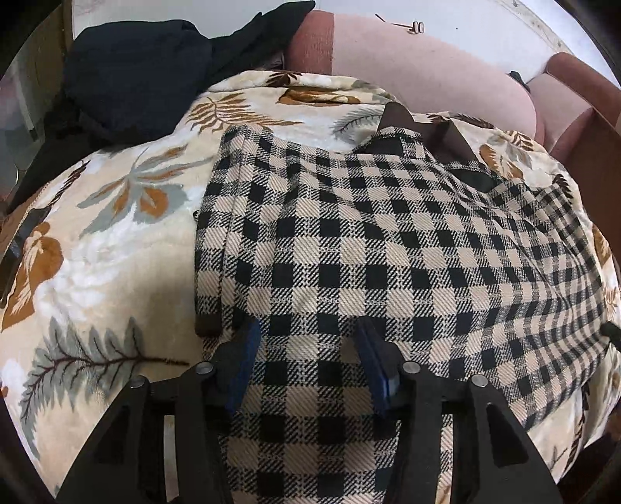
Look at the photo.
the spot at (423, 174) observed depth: 18.6cm
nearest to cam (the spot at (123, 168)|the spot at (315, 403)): The spot at (315, 403)
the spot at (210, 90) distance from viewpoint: 31.6cm
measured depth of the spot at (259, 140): 17.3cm
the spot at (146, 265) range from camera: 14.9cm
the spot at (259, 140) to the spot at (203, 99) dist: 26.1cm
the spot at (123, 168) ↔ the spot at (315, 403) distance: 31.5cm
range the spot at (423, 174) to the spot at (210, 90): 37.5cm
